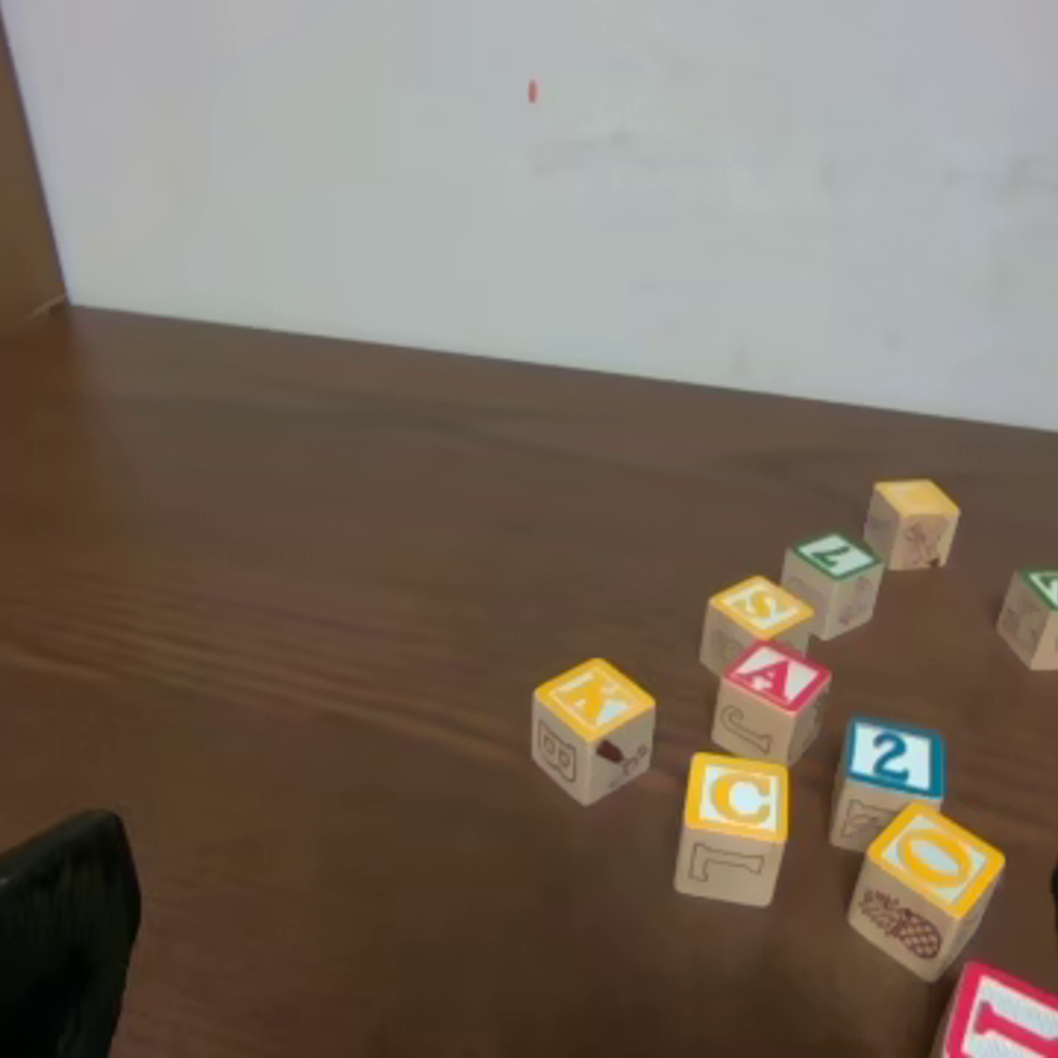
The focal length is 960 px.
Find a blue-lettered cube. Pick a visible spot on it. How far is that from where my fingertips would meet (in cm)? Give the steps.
Where the fingertips would meet: at (579, 868), depth ≈ 9.5 cm
Blue-lettered cube: at (891, 768), depth ≈ 29.2 cm
Ahead = object depth − fingertip depth = 29.2 − 9.5 = 19.7 cm
Right of the fingertips ≈ 9.4 cm
Down from the fingertips ≈ 3.9 cm
Total distance = √(ahead² + right² + down²) = √(19.7² + 9.4² + 3.9²) = 22.2 cm
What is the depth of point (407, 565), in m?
0.428
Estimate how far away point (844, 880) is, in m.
0.293
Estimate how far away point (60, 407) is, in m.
0.551
